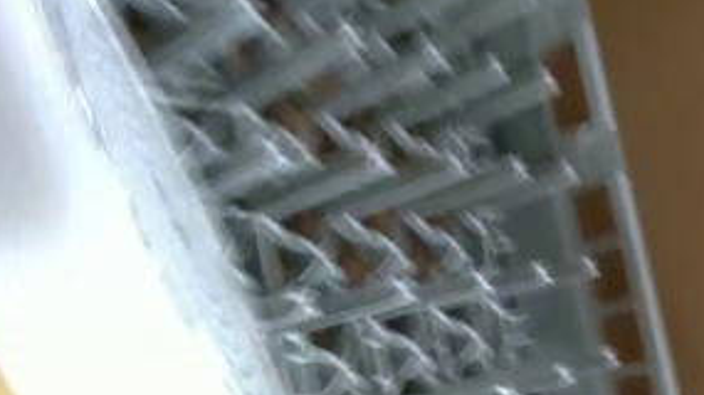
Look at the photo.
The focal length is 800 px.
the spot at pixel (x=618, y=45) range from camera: 71.5 centimeters
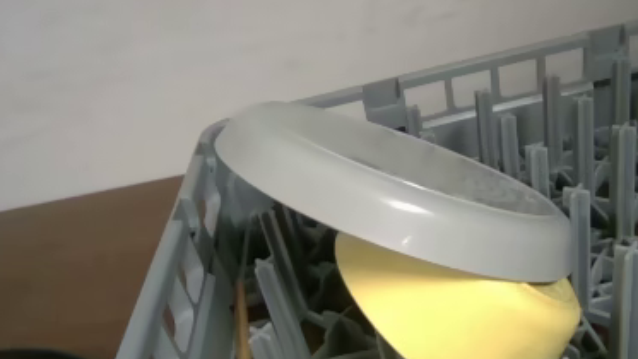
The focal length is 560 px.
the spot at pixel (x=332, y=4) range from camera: 56.8 centimeters
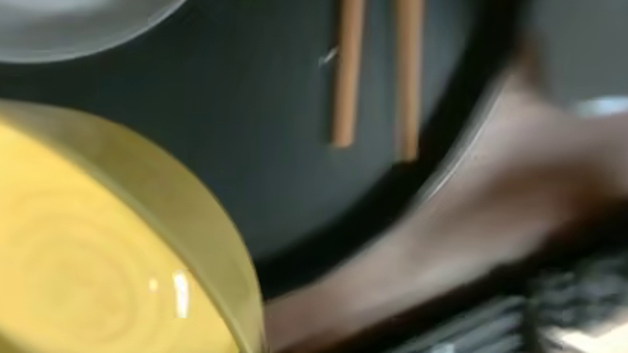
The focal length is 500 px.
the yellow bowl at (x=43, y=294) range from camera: 13.0 centimeters
